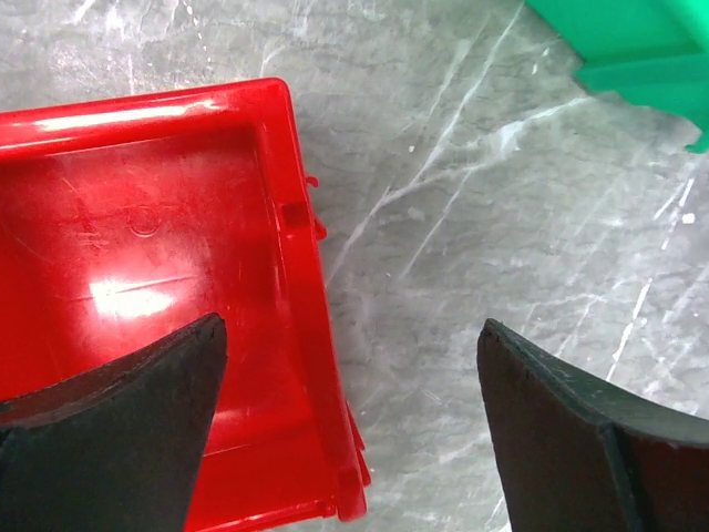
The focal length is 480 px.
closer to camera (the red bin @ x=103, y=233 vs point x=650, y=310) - the red bin @ x=103, y=233
